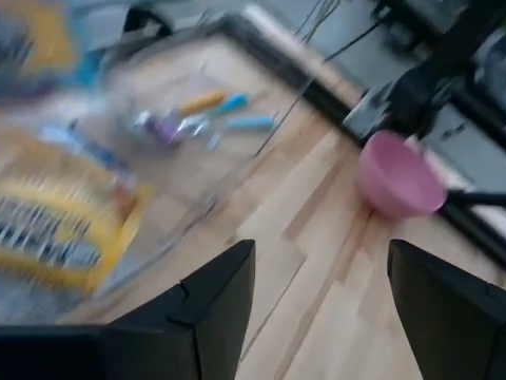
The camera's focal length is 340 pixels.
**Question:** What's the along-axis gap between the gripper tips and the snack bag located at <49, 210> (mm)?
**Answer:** 103 mm or so.

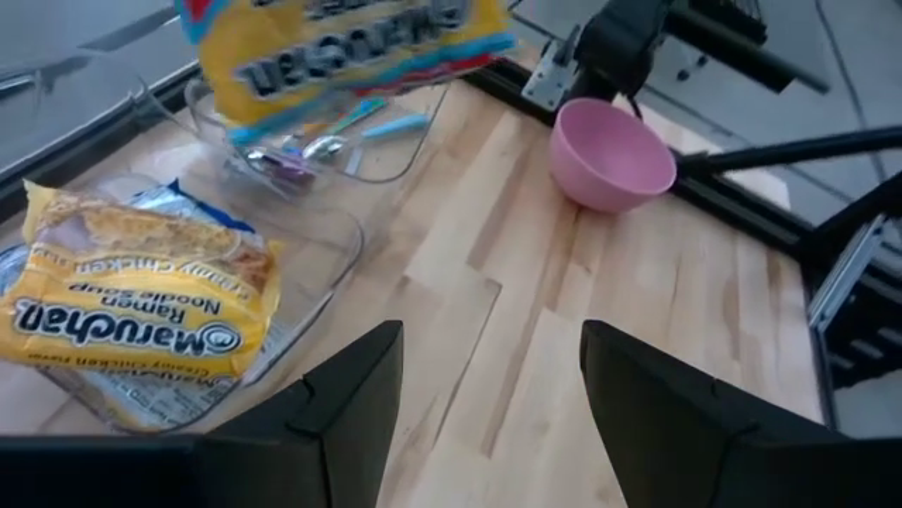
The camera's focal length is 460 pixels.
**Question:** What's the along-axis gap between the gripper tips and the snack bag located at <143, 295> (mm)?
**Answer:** 119 mm or so.

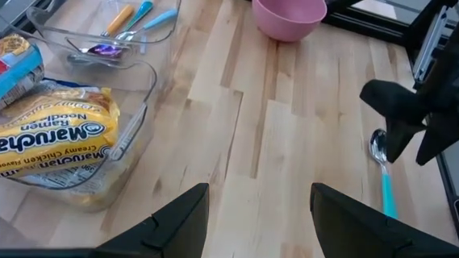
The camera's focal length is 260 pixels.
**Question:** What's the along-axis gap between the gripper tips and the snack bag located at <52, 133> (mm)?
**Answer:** 133 mm or so.

